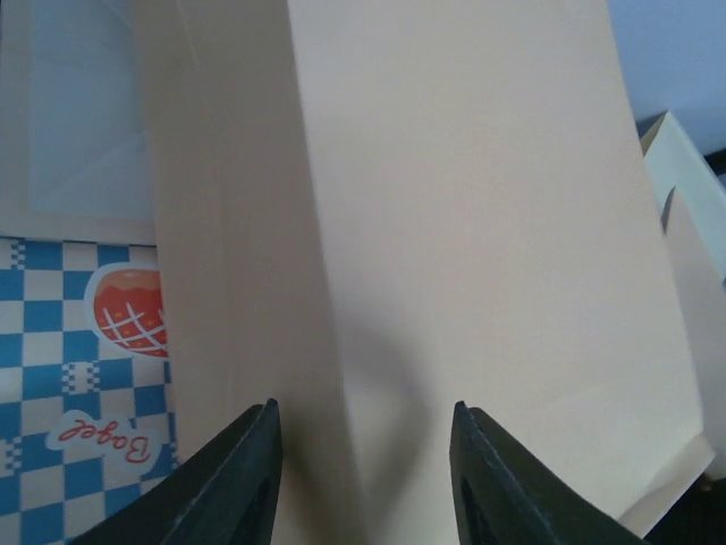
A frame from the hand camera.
Query: From point (48, 176), how far is point (43, 253)? Use centimetres. Just the number.
Result: 2.9
Query: farther from camera: point (43, 253) or point (672, 100)?
Result: point (672, 100)
Query: What is the depth value of point (53, 215)? Use centimetres. Just the number.
Result: 16.7
